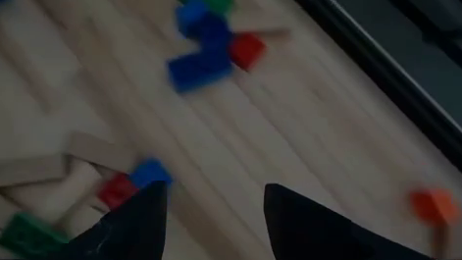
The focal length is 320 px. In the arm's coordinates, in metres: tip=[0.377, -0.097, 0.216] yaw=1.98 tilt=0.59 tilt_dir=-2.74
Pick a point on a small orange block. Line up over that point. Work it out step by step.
Small orange block: pixel (436, 209)
Spot straight below the gripper: (197, 205)
Gap right in the image ≈ 0.237 m
Gap up in the image ≈ -0.004 m
Image right, in the arm's axes = (cos(yaw), sin(yaw)) = (cos(1.98), sin(1.98)) = (-0.398, 0.917)
Image up, in the arm's axes = (-sin(yaw), cos(yaw)) = (-0.917, -0.398)
Move = gap right × image right + gap up × image up = 0.237 × (-0.398, 0.917) + (-0.004) × (-0.917, -0.398) = (-0.091, 0.219) m
Goal = tip + move = (0.377, -0.097) + (-0.091, 0.219) = (0.286, 0.122) m
Length of the move = √((-0.091)² + 0.219²) = 0.237 m
Lined up to begin with (within 0.02 m)? 0.237 ≥ 0.02, so no
